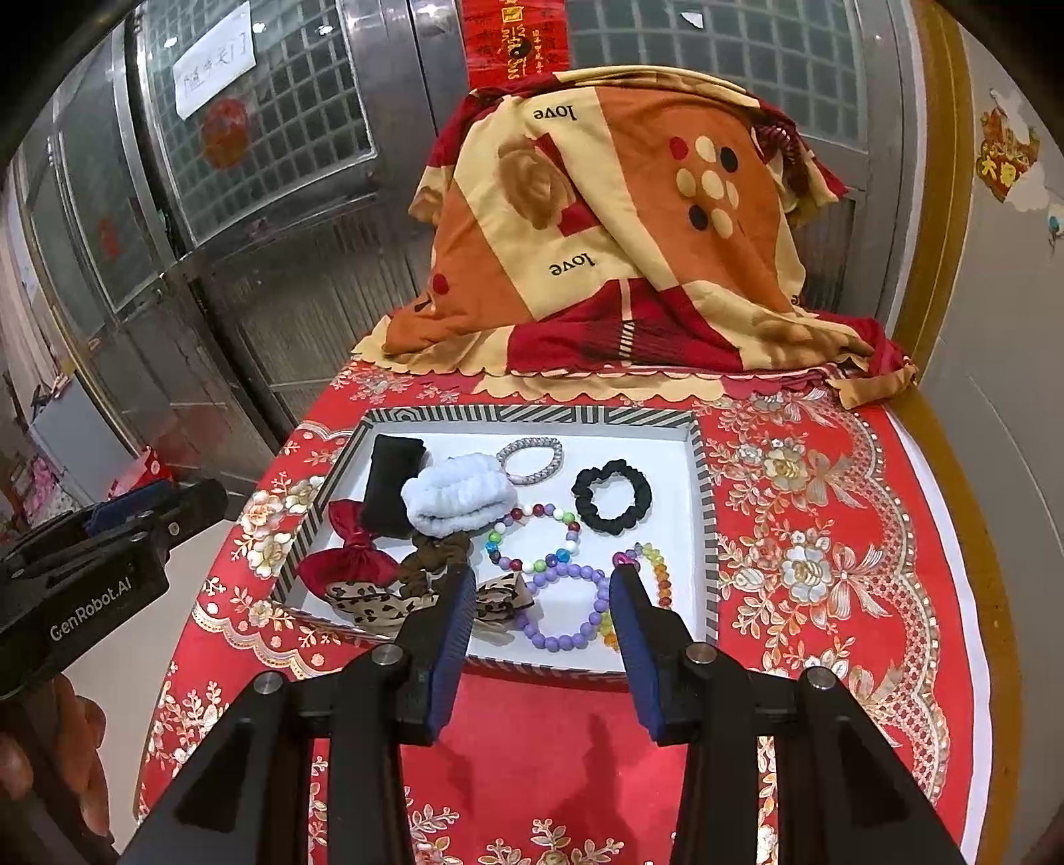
Is the red flowered cloth at column 836, row 575 neither left of the centre nor in the exact middle of the photo?

yes

Hooking the red flowered cloth at column 836, row 575 and towing it leftward across the picture would take it which way, away from the centre or toward the centre?

toward the centre

